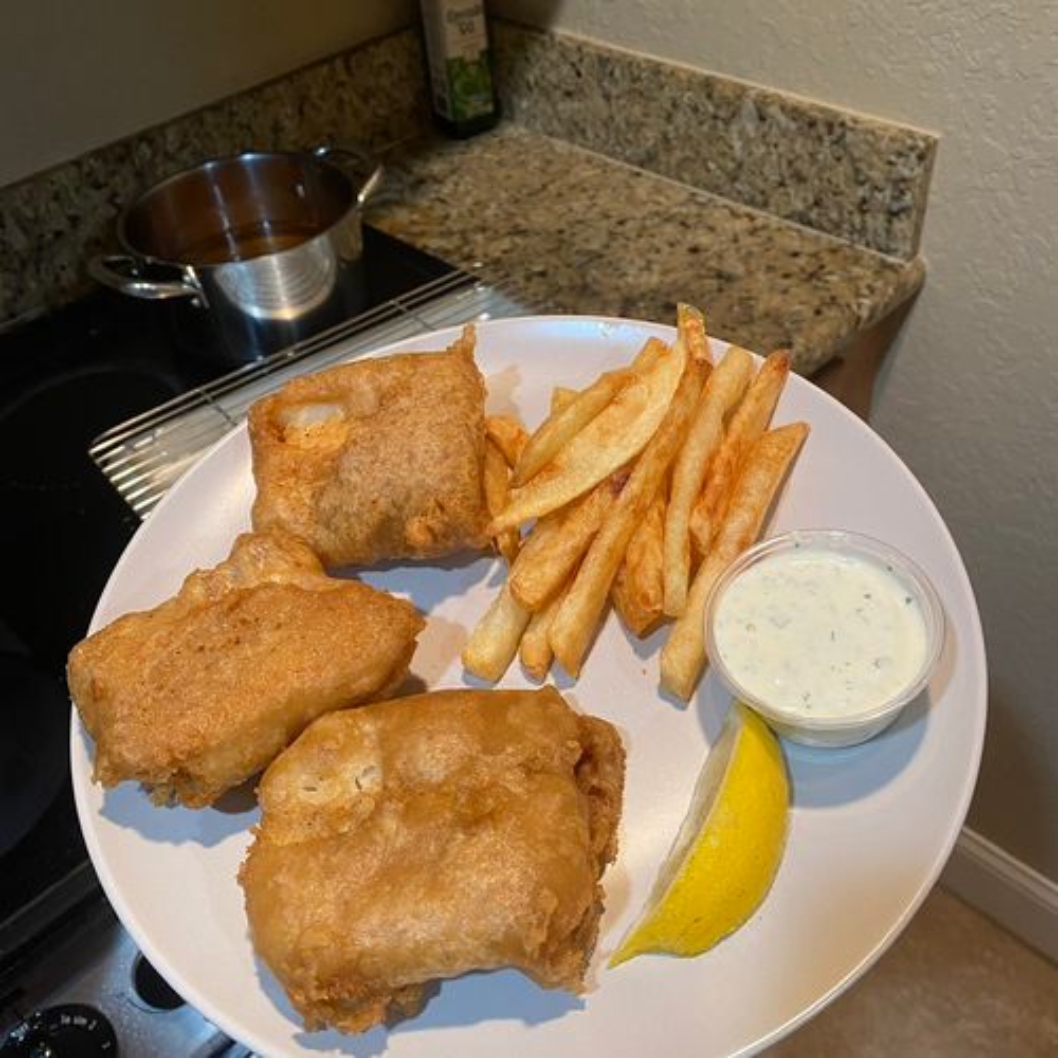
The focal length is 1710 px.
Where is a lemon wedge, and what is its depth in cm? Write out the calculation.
Position in the image: (720, 847)
Opposite edges: (671, 953), (769, 728)
Apparent span = √((769 − 671)² + (953 − 728)²) = 245 px
Real span ≈ 6.2 cm
Depth = focal length × real span / apparent span = 1710 × 6.2 / 245 = 43.3 cm
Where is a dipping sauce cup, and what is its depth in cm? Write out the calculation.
Position in the image: (824, 633)
Opposite edges: (707, 616), (940, 652)
Apparent span = √((940 − 707)² + (652 − 616)²) = 236 px
Real span ≈ 6.5 cm
Depth = focal length × real span / apparent span = 1710 × 6.5 / 236 = 47.1 cm
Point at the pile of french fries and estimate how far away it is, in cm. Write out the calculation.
Position in the image: (629, 504)
Opposite edges: (489, 678), (777, 352)
Apparent span = √((777 − 489)² + (678 − 352)²) = 435 px
Real span ≈ 12.7 cm
Depth = focal length × real span / apparent span = 1710 × 12.7 / 435 = 49.9 cm
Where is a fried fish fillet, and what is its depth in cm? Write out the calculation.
Position in the image: (430, 849)
Opposite edges: (252, 938), (621, 756)
Apparent span = √((621 − 252)² + (938 − 756)²) = 411 px
Real span ≈ 10.2 cm
Depth = focal length × real span / apparent span = 1710 × 10.2 / 411 = 42.4 cm
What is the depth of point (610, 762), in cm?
46.2
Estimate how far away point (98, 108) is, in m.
0.638
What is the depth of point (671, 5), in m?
0.619
